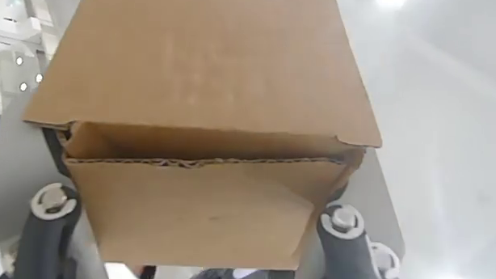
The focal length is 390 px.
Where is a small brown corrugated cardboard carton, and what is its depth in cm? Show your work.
Position in the image: (207, 101)
Edge pixels: (28, 106), (376, 122)
Apparent size = √((376 − 28)² + (122 − 106)²) = 348 px
True size ≈ 8.5 cm
Distance from the camera = focal length × true size / apparent size = 390 × 8.5 / 348 = 9.5 cm
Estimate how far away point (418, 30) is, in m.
5.074
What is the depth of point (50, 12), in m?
8.950
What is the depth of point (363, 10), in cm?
564.0
